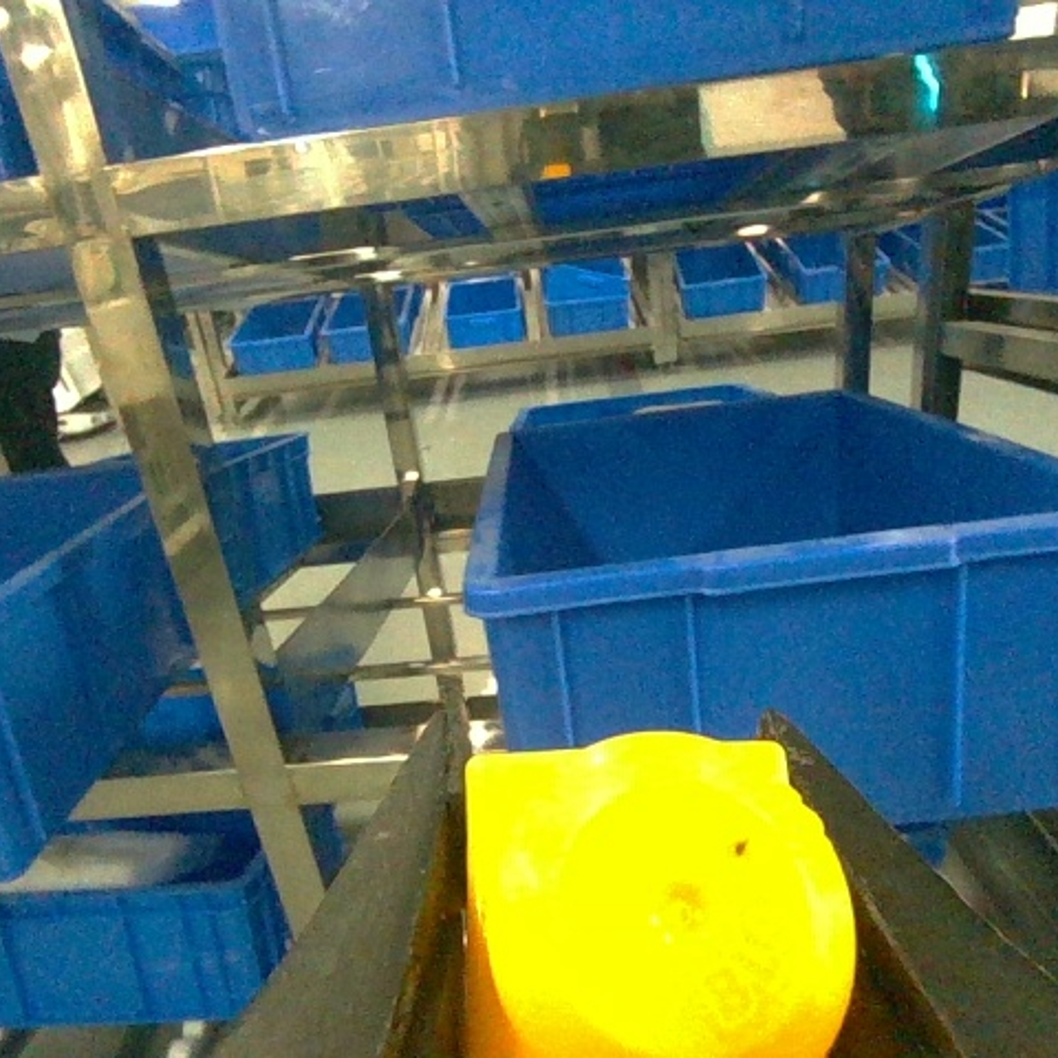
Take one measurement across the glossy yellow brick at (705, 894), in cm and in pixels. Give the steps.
Real size: about 3.0 cm
Endpoints: (468, 894), (849, 894)
Apparent size = 849 - 468 = 381 px
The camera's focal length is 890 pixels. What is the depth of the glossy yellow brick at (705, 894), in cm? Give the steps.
Depth = focal length * real size / apparent size = 890 * 3.0 / 381 = 7.0 cm
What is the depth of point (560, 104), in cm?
45.4
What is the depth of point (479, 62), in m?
0.488
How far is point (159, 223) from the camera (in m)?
0.487
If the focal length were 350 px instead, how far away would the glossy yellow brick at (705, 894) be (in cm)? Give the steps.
Depth = focal length * real size / apparent size = 350 * 3.0 / 381 = 2.8 cm
